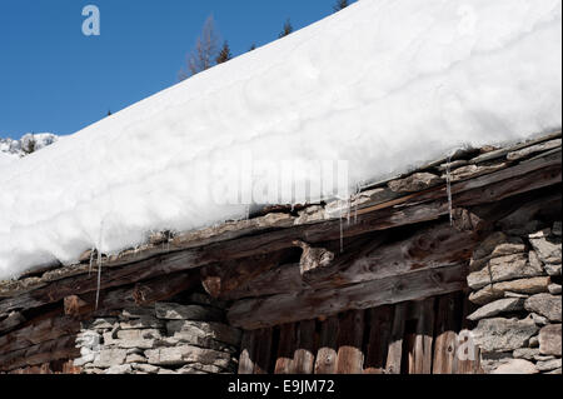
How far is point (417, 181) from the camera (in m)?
3.30
